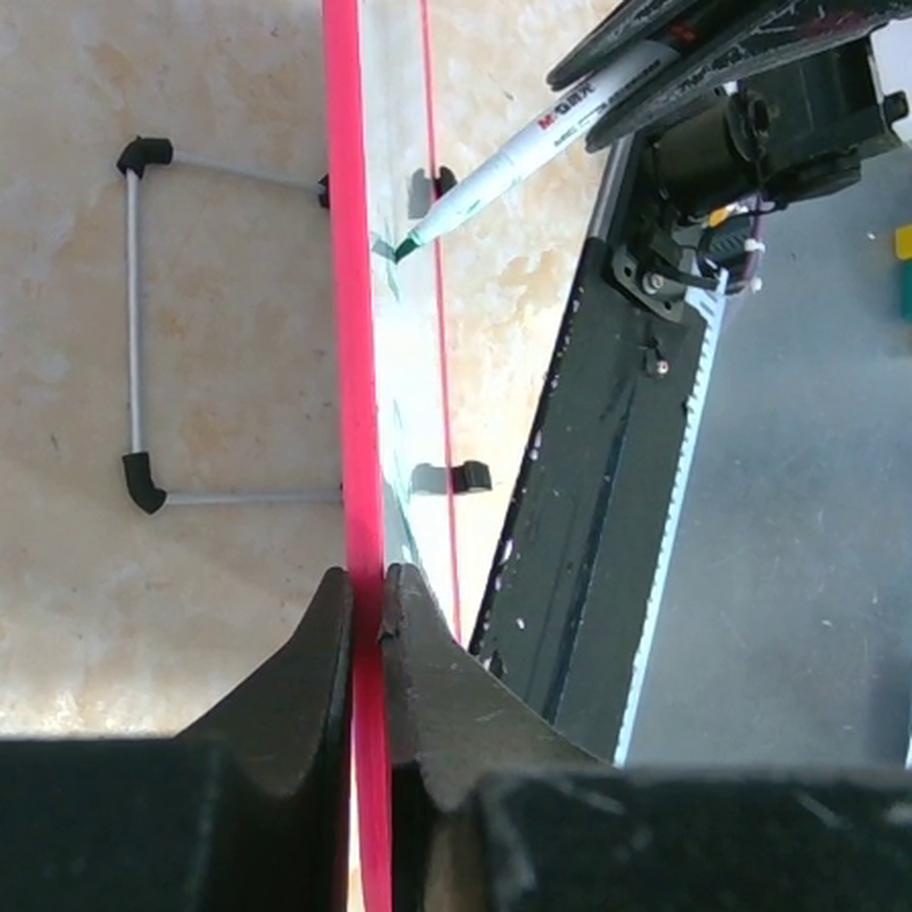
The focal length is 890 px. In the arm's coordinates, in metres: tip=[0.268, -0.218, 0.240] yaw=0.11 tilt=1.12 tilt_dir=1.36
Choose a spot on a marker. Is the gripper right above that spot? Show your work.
Marker: pixel (602, 90)
Going straight down, the gripper lands at: (56, 601)
Error right in the image ~ 0.064 m
Error up in the image ~ 0.115 m
Image right, in the arm's axes = (cos(yaw), sin(yaw)) = (cos(0.11), sin(0.11)) = (0.994, 0.110)
Image up, in the arm's axes = (-sin(yaw), cos(yaw)) = (-0.110, 0.994)
Move = error right * image right + error up * image up = 0.064 * (0.994, 0.110) + 0.115 * (-0.110, 0.994) = (0.051, 0.121) m
Goal = tip + move = (0.268, -0.218) + (0.051, 0.121) = (0.319, -0.097) m
Length of the move = sqrt(0.051**2 + 0.121**2) = 0.131 m
Lined up (within 0.02 m)? 0.131 >= 0.02, so no
